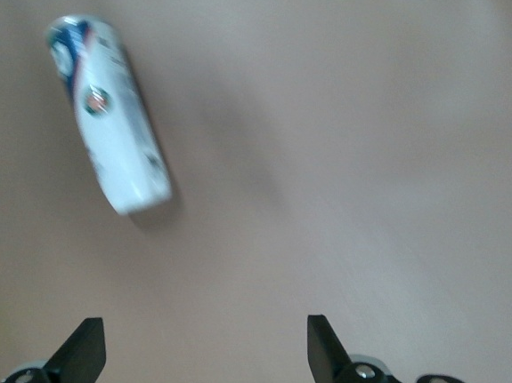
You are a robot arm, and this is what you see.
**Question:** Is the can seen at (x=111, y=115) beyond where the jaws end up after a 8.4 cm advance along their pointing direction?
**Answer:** yes

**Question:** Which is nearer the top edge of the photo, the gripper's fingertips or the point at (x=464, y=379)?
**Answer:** the gripper's fingertips

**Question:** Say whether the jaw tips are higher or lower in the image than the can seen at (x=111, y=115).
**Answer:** lower

